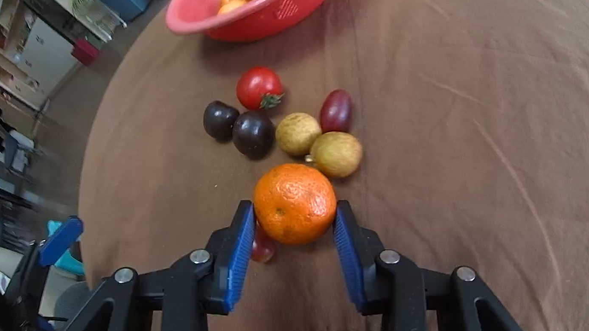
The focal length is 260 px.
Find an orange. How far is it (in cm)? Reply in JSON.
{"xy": [295, 204], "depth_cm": 10.3}
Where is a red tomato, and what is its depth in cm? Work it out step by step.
Pixel: (259, 87)
Edge pixels: (237, 96), (280, 81)
Size in the image = √((280 − 237)² + (96 − 81)²) = 46 px
True size ≈ 3.1 cm
Distance = focal length × true size ÷ size in the image = 260 × 3.1 ÷ 46 = 17.5 cm
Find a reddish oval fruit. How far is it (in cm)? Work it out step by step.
Pixel: (336, 111)
Edge pixels: (320, 111), (352, 111)
Size in the image = 352 − 320 = 32 px
True size ≈ 1.8 cm
Distance = focal length × true size ÷ size in the image = 260 × 1.8 ÷ 32 = 14.6 cm
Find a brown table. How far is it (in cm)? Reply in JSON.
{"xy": [485, 102], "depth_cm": 12.2}
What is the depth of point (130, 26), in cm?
198.3
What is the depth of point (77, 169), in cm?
140.9
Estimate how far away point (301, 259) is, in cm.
13.2
